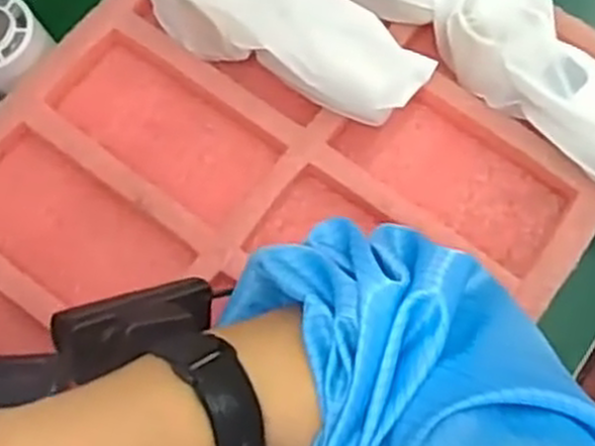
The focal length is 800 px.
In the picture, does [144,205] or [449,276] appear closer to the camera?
[449,276]

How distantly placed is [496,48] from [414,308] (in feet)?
0.642

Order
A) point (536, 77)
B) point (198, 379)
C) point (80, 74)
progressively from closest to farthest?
1. point (198, 379)
2. point (536, 77)
3. point (80, 74)

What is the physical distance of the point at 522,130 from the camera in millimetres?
482

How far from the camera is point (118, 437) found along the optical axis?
1.030 feet

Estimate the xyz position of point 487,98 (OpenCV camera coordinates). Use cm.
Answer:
(11.7, -7.7, 48.6)

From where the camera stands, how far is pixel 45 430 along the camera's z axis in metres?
0.309

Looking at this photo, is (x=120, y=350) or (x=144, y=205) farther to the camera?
(x=144, y=205)

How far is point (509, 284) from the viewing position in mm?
452

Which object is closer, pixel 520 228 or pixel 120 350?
pixel 120 350

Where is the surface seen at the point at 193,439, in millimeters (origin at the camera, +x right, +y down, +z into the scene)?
(-41, 85, 328)

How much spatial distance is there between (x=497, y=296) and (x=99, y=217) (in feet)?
0.792

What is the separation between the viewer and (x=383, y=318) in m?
0.336

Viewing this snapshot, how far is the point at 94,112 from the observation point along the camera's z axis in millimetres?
510

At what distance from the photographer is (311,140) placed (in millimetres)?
482

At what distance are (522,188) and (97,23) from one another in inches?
11.40

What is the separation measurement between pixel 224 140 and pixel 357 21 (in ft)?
0.373

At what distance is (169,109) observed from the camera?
51.4cm

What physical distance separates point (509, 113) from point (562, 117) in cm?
3.7

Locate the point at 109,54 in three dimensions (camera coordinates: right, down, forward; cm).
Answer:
(-12.2, -11.0, 52.0)

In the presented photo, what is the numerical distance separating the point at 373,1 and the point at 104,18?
174mm

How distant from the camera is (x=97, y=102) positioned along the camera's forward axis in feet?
1.682

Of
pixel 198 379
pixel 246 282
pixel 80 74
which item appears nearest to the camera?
pixel 198 379
